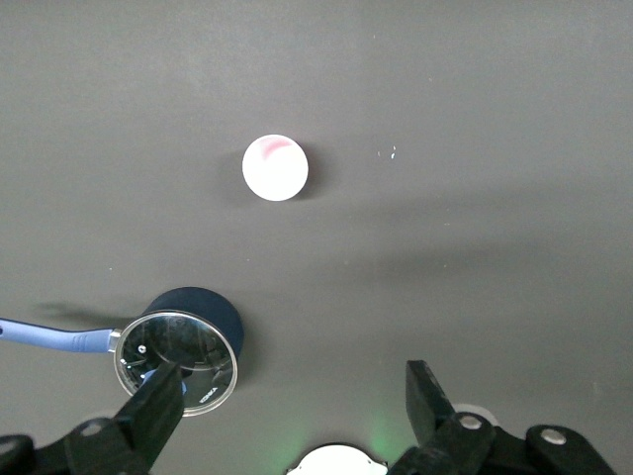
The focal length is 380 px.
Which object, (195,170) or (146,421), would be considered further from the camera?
(195,170)

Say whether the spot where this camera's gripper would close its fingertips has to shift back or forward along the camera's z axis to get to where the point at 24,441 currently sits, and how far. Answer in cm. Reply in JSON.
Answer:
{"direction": "back", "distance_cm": 6.5}

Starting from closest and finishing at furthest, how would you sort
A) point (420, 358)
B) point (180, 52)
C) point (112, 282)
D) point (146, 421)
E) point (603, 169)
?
point (146, 421) → point (180, 52) → point (603, 169) → point (112, 282) → point (420, 358)

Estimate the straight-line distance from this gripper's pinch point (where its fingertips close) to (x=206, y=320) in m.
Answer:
0.391

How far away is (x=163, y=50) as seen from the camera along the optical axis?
47.8 centimetres

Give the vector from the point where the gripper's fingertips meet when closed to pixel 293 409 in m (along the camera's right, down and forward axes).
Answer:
(-0.035, 0.228, 0.498)

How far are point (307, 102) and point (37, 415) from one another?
705 mm

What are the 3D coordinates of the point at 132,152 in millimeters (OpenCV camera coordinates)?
(-256, -121, 520)

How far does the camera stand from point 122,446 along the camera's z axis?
9.4cm

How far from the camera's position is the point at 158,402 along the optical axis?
0.423ft

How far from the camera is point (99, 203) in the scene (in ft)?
1.785

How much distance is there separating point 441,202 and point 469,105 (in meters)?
0.131

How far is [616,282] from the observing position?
22.71 inches

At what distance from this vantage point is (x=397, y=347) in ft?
2.028

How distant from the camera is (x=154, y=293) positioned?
59.1 cm

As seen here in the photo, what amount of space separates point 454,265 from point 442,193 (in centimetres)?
11.3

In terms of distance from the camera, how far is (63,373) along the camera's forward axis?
64.0 cm

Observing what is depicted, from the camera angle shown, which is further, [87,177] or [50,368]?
[50,368]

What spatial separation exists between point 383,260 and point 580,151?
304 mm

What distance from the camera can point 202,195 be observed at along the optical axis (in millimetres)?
539

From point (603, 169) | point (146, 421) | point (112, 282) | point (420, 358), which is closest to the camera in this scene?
point (146, 421)

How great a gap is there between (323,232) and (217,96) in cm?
23.1

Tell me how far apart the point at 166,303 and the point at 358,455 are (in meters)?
0.431

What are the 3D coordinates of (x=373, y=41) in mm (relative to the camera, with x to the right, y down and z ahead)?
(67, -249, 472)

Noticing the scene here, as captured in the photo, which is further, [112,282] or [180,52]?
[112,282]

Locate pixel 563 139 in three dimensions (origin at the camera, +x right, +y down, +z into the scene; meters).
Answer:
(0.326, -0.137, 0.508)

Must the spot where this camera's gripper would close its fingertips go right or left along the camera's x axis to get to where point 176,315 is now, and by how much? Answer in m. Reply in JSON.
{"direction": "left", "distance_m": 0.184}
